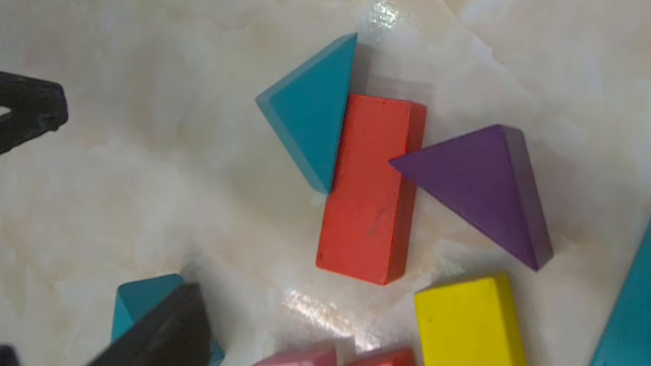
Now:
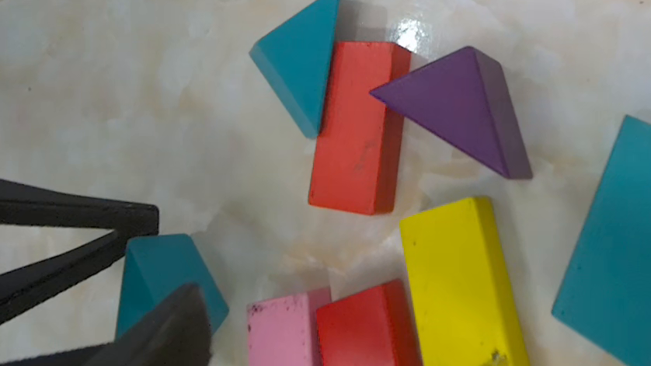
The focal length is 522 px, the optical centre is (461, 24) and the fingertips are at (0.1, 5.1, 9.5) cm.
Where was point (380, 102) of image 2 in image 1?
[397, 171]
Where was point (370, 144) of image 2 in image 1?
[384, 210]
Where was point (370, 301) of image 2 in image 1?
out of view
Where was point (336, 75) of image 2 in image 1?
[349, 131]
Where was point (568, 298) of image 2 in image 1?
out of view
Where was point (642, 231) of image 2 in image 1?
out of view
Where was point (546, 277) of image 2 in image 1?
[566, 362]
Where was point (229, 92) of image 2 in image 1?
[228, 129]
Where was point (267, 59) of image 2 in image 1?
[274, 108]
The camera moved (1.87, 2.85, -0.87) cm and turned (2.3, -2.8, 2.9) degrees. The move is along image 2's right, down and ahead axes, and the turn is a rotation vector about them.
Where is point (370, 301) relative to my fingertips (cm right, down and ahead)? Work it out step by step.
Match in image 1: out of view, so can't triangulate
Depth ~ 17.6 cm
Right of the camera ~ -3.1 cm
Down from the camera ~ 8.7 cm
From the fingertips = (right, down, depth) - fingertips = (-3.1, 8.7, 17.6) - (0.1, 5.1, 9.5) = (-3.2, 3.6, 8.1) cm
Between the fingers? no
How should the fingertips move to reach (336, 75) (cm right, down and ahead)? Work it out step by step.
Match in image 1: (349, 131)
Lens distortion: small
Corrected for the turn = (349, 131) rotated by (-2.3, 2.8, -2.9) degrees = (381, 157)
Shift in y = 157 - 75 = 82 px
Pixels from centre = 157 - 24 = 133 px
Depth = (focal length * move down - pixels from centre * move ahead) / shift = (522 * 2.85 - 133 * (-0.87)) / 82 = (1487.7 - (-115.71)) / 82 = 1603.41 / 82 = 19.6 cm
Right of the camera = (x - centre x) * depth / focal length = (336 - 461) * 19.6 / 522 = -4.7 cm
Down from the camera = (y - centre y) * depth / focal length = (75 - 24) * 19.6 / 522 = 1.9 cm
From the fingertips = (right, down, depth) - fingertips = (-4.7, 1.9, 19.6) - (0.1, 5.1, 9.5) = (-4.8, -3.2, 10.1) cm
Between the fingers? no
